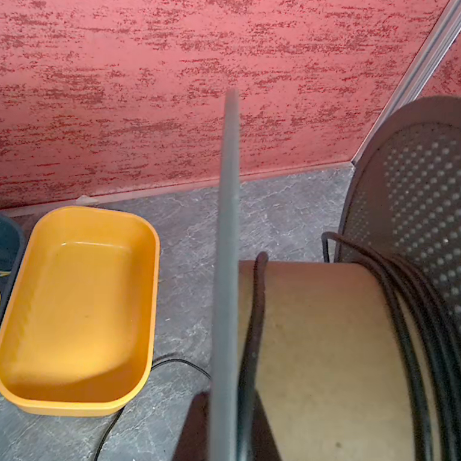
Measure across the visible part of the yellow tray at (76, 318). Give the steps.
True size ≈ 25.1 cm
Edges: (64, 416), (94, 208)
Apparent size = sqrt((94 - 64)^2 + (416 - 208)^2) = 210 px
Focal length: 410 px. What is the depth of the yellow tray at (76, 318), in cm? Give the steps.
Depth = focal length * true size / apparent size = 410 * 25.1 / 210 = 49.0 cm
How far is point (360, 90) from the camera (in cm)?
79.3
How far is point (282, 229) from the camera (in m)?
0.736
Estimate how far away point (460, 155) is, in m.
0.117
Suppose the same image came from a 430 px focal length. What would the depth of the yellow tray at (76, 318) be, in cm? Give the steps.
Depth = focal length * true size / apparent size = 430 * 25.1 / 210 = 51.4 cm
